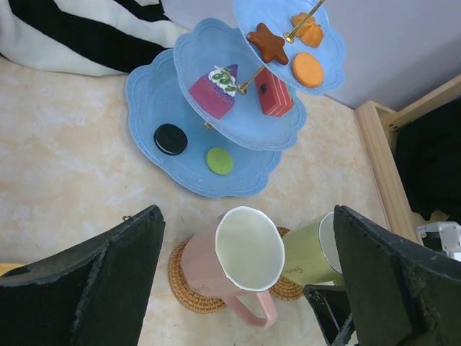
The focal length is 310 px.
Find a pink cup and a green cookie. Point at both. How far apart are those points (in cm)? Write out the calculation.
Pink cup: pixel (233, 256), depth ≈ 36.3 cm
Green cookie: pixel (218, 158), depth ≈ 47.2 cm
Offset in the image plane ≈ 12.2 cm
Depth offset = 47.2 - 36.3 = 10.9 cm
Total distance = sqrt(offset in the image plane^2 + depth offset^2) = sqrt(12.2^2 + 10.9^2) = 16.4 cm
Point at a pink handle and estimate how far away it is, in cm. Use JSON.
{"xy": [261, 322], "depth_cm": 30.5}
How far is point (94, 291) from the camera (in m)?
0.083
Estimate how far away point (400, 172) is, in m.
0.743
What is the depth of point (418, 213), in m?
0.739
